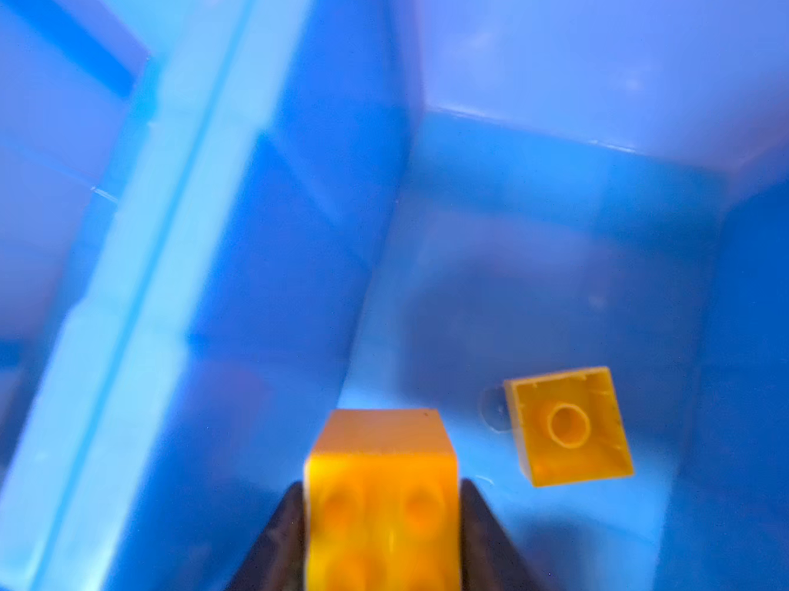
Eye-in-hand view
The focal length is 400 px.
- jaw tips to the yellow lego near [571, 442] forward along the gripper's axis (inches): 1.1
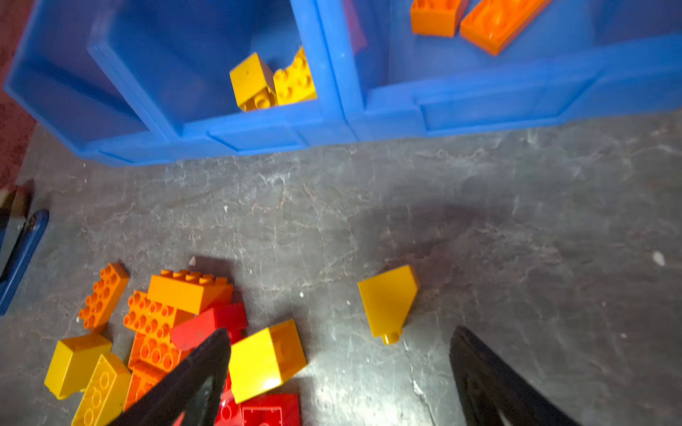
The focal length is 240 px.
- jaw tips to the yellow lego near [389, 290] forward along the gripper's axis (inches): 1.5
